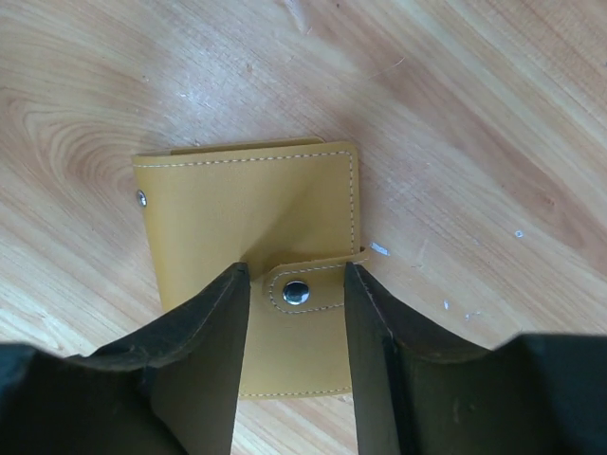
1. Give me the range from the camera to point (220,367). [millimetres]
~91 mm
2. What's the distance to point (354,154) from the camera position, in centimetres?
~14.0 cm
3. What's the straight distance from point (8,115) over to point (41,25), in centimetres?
~3.7 cm
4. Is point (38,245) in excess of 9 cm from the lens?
yes
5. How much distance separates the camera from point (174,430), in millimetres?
~63 mm
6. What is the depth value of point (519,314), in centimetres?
~17.1 cm
